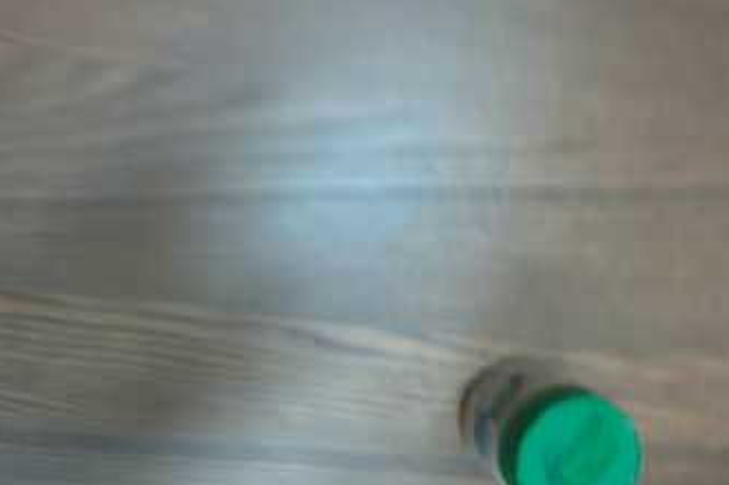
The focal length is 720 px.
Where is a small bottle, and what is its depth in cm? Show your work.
Position in the image: (550, 437)
Edge pixels: (504, 484), (595, 393)
Size in the image = √((595 - 504)² + (484 - 393)²) = 129 px
Real size ≈ 6.2 cm
Distance = focal length · real size / size in the image = 720 · 6.2 / 129 = 34.6 cm
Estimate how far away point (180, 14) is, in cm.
36.9
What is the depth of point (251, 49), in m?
0.38
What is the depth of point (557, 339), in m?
0.43
